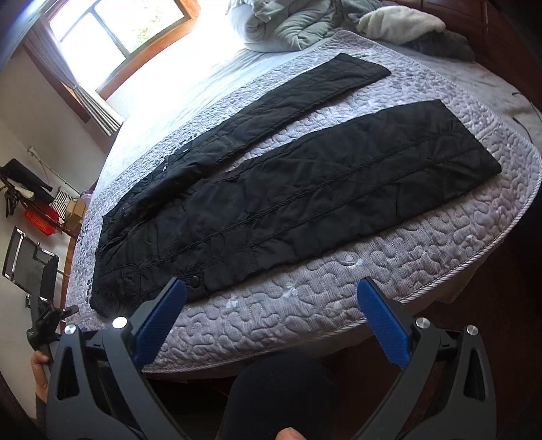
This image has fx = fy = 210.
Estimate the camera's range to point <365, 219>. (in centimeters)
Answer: 21.7 centimeters
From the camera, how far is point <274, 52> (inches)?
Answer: 30.2 inches
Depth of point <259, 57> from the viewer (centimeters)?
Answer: 81.3 centimeters
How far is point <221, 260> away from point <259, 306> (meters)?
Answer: 0.087 meters
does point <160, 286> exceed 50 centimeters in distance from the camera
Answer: no
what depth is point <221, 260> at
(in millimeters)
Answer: 274 millimeters
